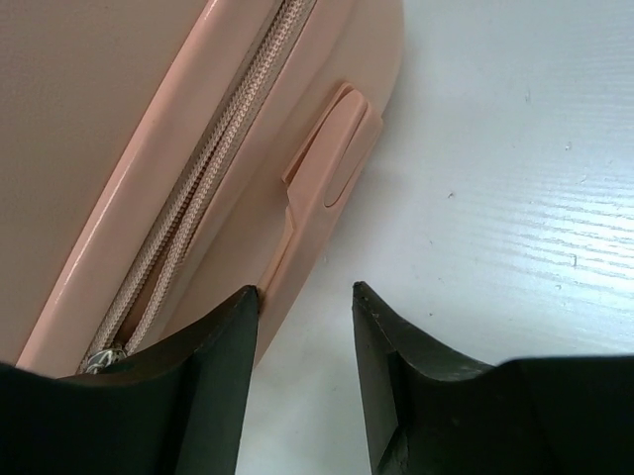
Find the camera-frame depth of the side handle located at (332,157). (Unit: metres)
approx. 0.138 m
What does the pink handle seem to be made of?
Plastic or rubber
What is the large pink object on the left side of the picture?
A suitcase
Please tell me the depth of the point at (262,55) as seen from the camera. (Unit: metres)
approx. 0.108 m
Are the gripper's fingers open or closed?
Open
